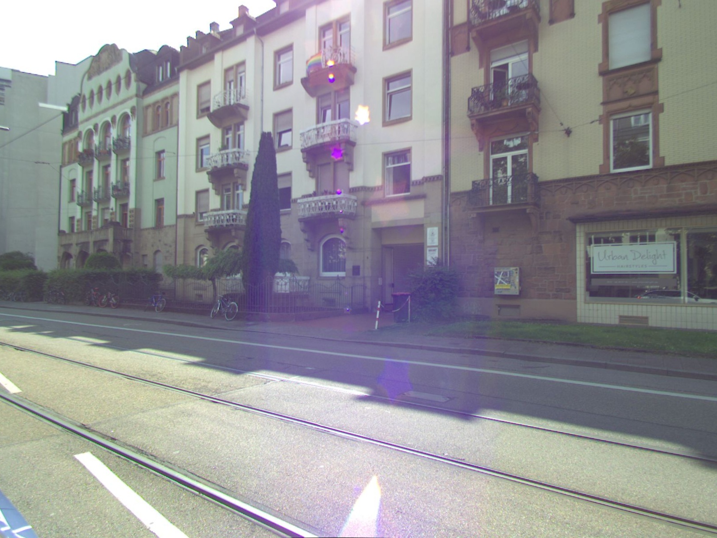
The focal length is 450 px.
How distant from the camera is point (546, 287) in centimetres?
1666

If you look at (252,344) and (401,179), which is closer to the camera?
(252,344)

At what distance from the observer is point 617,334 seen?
38.2 feet

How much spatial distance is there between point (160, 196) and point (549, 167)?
26.2 m

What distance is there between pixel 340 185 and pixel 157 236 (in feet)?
55.4

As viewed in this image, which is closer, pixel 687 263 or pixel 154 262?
pixel 687 263

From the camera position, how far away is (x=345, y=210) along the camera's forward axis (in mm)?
20807

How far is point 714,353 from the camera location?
9.51 m

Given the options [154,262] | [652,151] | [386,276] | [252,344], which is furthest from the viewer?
[154,262]

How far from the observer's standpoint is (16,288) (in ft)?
104

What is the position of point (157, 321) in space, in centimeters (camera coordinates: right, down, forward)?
(-783, 199, 1709)

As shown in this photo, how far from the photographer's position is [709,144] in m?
14.1

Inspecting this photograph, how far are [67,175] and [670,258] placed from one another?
46590 mm

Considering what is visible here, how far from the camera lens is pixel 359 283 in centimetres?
2097

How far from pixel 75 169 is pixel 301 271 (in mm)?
29941

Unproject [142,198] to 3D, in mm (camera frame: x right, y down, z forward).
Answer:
(-16404, -5169, 33222)

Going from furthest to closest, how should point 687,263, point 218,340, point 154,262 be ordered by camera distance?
point 154,262 → point 687,263 → point 218,340

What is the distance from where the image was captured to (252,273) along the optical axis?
1758 centimetres

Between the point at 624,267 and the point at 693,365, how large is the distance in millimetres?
6953

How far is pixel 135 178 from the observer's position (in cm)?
3301

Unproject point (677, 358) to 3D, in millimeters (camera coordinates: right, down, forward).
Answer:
(6603, 1807, 9566)

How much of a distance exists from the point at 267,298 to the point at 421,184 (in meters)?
8.22

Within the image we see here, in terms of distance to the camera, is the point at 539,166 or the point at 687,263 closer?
the point at 687,263
